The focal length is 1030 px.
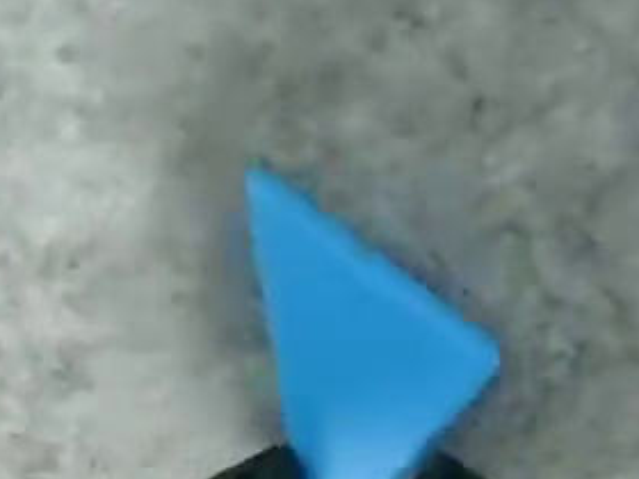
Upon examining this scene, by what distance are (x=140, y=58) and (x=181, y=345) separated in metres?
0.03

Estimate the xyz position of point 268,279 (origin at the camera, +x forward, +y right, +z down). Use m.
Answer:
(0.112, -0.006, 0.004)

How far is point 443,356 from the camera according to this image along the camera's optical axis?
109mm

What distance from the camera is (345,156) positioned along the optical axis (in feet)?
0.37

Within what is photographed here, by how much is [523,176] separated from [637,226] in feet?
0.04

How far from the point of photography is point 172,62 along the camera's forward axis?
0.11 metres

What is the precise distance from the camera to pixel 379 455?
111 mm

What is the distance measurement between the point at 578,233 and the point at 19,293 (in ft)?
0.21

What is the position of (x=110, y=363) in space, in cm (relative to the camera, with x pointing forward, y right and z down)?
(12.3, -2.5, 1.5)

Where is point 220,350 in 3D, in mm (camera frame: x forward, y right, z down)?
(120, -12, 13)

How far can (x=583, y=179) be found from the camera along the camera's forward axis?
0.11m

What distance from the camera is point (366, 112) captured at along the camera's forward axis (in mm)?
112

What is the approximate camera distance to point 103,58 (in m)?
0.11

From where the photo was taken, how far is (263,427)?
4.80 inches

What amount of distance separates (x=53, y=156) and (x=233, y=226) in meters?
0.02

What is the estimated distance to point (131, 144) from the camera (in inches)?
4.58

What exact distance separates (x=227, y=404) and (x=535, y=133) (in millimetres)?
47
